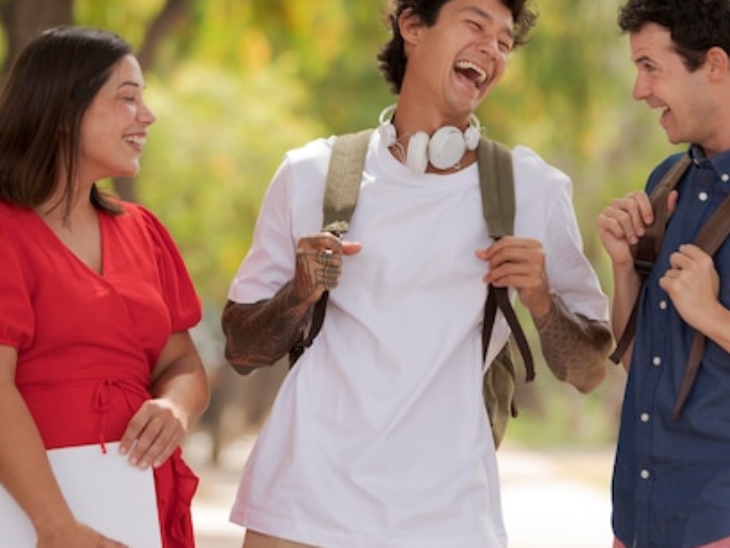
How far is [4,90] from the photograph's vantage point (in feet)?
15.6

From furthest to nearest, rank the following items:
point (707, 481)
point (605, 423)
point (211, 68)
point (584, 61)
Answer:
point (605, 423)
point (211, 68)
point (584, 61)
point (707, 481)

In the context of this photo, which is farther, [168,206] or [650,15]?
[168,206]

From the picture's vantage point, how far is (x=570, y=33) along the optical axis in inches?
759

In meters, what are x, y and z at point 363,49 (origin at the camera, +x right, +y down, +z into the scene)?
(-0.03, -3.24, 29.71)

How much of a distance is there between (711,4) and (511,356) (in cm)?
104

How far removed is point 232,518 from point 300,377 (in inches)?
16.0

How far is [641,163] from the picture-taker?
71.9ft

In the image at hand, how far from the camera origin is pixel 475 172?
16.8 ft

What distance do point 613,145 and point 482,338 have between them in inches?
916

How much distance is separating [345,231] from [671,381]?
856 millimetres

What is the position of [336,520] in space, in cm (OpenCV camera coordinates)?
(-7, 58, 488)

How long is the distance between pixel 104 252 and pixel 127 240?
3.8 inches

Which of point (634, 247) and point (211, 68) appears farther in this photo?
point (211, 68)

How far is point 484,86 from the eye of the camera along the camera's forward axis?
5.22 metres

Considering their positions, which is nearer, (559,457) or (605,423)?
(559,457)

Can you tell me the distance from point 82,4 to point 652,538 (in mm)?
9423

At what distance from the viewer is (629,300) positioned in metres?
4.93

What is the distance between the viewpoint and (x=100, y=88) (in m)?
4.73

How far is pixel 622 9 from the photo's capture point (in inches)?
191

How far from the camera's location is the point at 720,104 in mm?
4720

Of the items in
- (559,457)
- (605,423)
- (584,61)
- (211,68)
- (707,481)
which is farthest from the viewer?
(605,423)

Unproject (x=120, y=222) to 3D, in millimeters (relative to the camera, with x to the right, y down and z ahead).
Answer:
(-574, -121, 4848)
